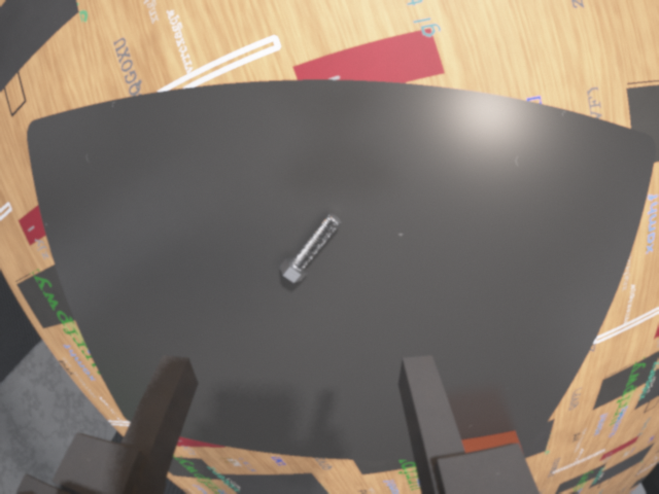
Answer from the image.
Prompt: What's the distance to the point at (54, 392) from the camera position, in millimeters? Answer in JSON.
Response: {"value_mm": 1050}

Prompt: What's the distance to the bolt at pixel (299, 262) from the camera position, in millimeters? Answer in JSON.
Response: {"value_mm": 177}

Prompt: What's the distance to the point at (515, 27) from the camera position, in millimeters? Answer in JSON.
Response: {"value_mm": 126}

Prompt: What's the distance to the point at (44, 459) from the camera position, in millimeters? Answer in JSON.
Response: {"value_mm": 850}

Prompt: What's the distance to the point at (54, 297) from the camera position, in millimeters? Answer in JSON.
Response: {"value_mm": 220}

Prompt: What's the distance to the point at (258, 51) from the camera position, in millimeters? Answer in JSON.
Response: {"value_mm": 142}

